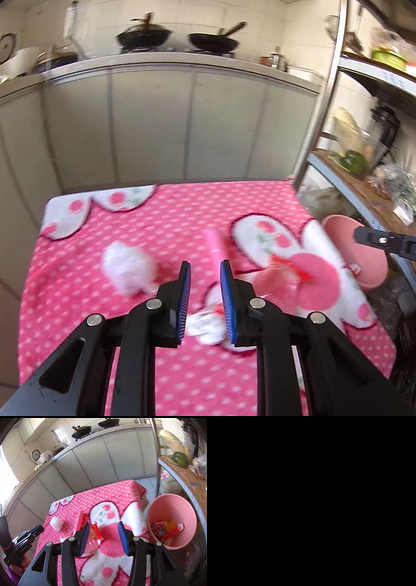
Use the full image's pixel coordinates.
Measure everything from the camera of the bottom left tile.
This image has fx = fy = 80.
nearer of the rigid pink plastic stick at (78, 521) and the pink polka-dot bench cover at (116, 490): the rigid pink plastic stick
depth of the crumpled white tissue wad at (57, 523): 28.2 cm
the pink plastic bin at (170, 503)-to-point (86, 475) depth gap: 79.5 cm
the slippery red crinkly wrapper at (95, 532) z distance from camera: 21.2 cm
